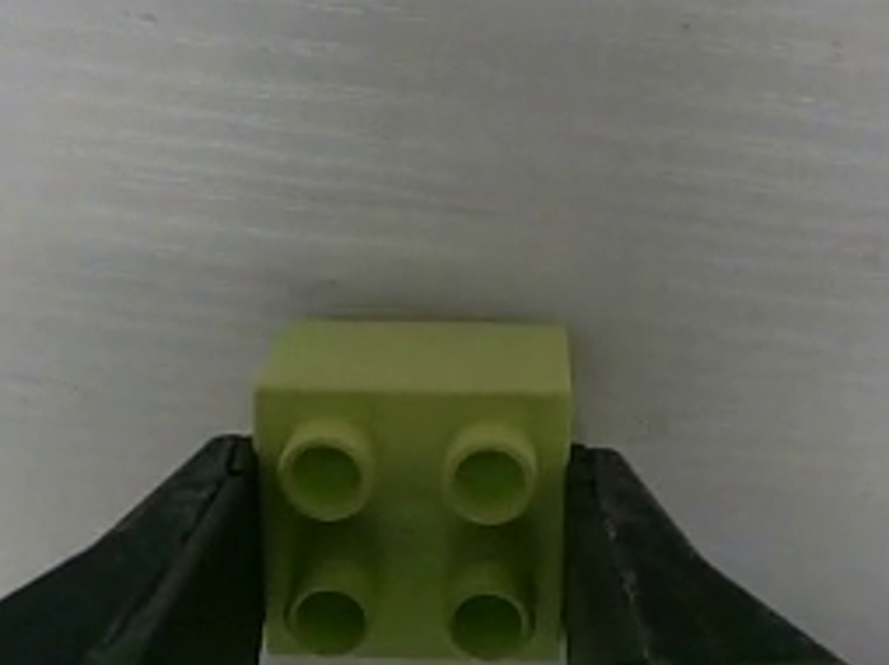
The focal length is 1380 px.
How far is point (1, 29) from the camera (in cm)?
14.8
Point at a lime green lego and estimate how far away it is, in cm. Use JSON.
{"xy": [411, 446], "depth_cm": 14.0}
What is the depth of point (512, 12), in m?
0.145
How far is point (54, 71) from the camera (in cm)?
14.9
